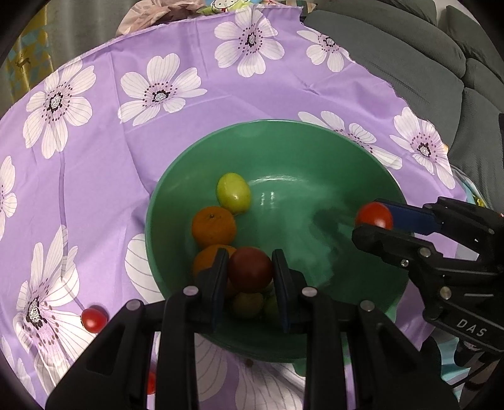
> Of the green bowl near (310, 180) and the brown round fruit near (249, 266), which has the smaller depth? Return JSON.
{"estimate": "brown round fruit"}
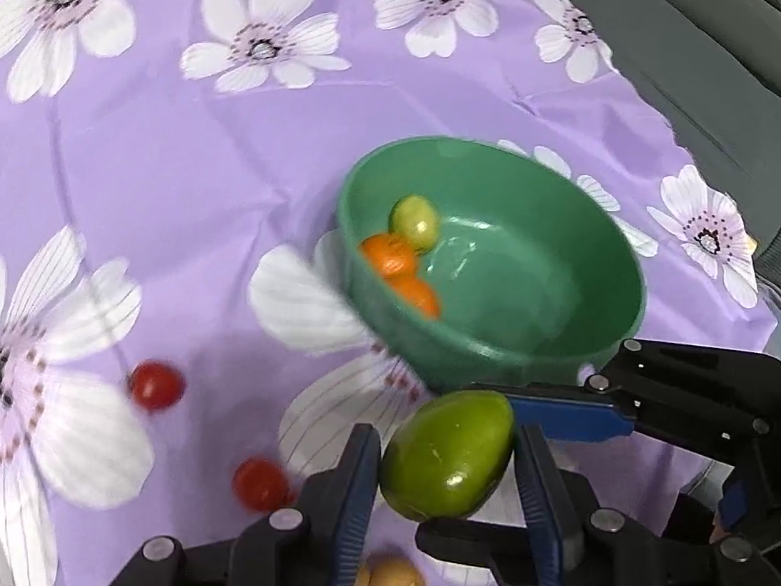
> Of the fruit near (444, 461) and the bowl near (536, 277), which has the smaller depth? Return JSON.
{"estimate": "fruit"}
